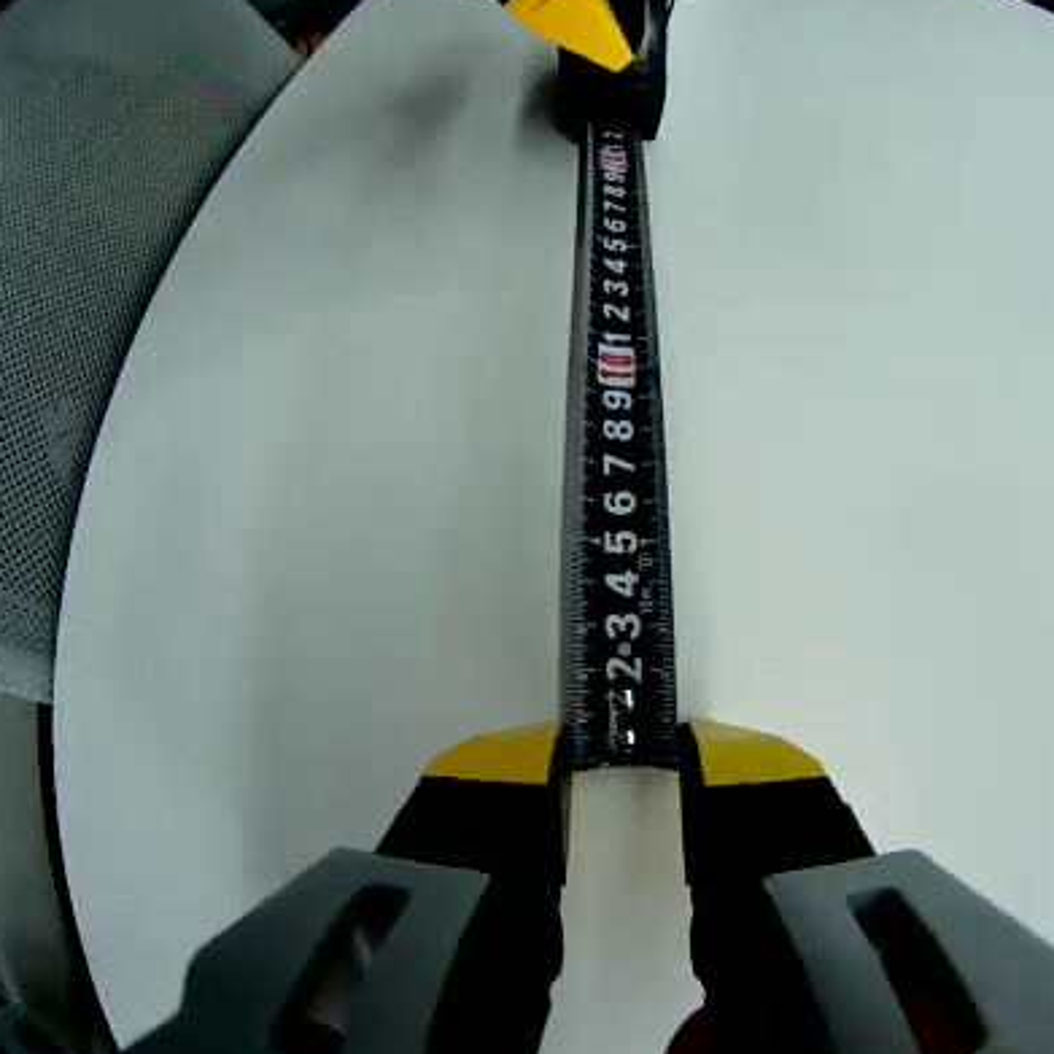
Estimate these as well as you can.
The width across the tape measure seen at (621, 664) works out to 2.3 cm.
